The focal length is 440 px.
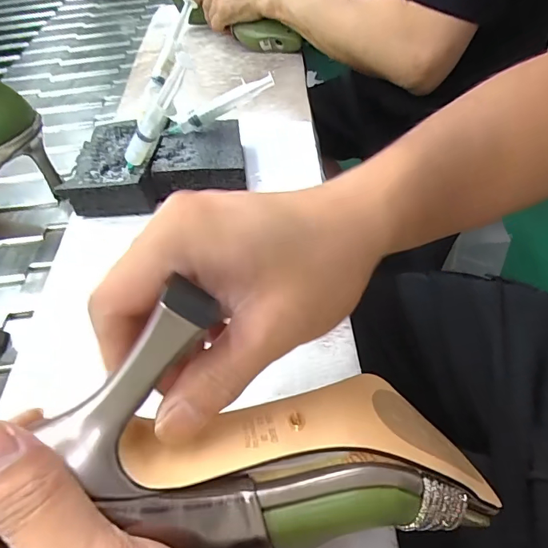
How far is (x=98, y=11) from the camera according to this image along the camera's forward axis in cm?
115.5

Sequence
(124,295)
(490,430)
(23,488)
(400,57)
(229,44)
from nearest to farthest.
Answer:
(23,488) < (124,295) < (490,430) < (400,57) < (229,44)

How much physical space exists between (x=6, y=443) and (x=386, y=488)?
13.8 cm

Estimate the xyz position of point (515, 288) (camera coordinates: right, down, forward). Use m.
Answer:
(0.277, 0.017, 0.483)

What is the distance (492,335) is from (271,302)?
1.213 feet

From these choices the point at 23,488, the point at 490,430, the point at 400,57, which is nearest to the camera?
the point at 23,488

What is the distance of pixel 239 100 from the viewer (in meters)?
0.479

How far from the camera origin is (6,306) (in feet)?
1.560

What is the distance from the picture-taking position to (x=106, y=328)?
18.0cm

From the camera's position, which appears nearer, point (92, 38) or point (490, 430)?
point (490, 430)

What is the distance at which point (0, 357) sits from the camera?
1.429 feet

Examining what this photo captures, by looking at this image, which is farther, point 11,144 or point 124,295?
point 11,144

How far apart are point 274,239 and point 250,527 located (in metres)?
0.115

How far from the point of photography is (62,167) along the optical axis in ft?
2.070

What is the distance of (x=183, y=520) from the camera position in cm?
16.8

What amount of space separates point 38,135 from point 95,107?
24.8 centimetres

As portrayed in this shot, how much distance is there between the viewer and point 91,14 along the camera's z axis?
1131mm

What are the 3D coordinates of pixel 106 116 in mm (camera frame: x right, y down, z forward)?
(-253, -239, 729)

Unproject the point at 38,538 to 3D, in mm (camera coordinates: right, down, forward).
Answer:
(-70, 79, 136)

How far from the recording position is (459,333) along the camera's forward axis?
46.8 centimetres

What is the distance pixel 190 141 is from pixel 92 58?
1.980 feet

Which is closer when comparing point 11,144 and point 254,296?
point 254,296

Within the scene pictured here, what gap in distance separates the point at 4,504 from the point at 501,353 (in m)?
0.436
